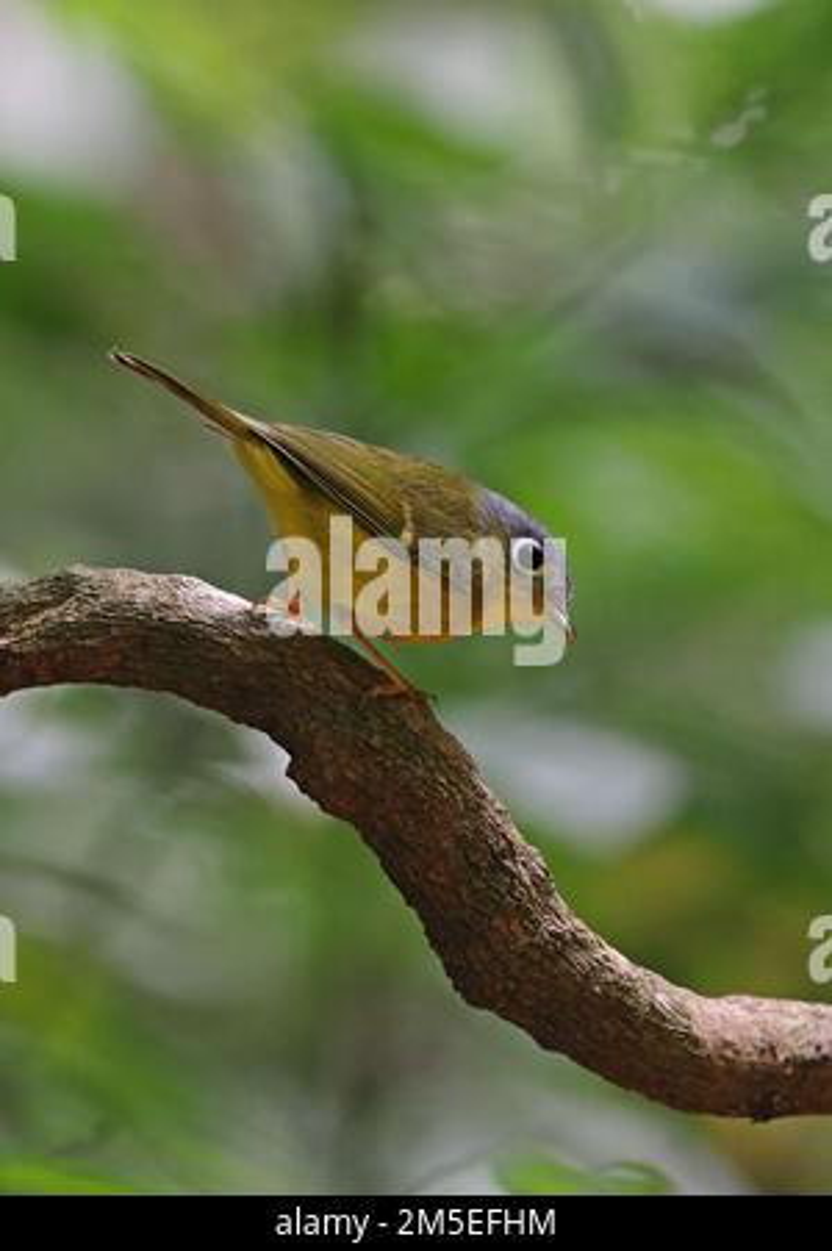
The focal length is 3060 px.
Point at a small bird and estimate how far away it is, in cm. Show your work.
Pixel: (378, 511)
Edge pixels: (112, 356), (572, 633)
Apparent size = √((572 - 112)² + (633 - 356)²) = 537 px
Real size ≈ 11.0 cm
Distance = focal length · real size / apparent size = 3060 · 11.0 / 537 = 62.7 cm
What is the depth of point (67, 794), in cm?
79.7
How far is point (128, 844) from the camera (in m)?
0.824
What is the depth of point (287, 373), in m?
0.774
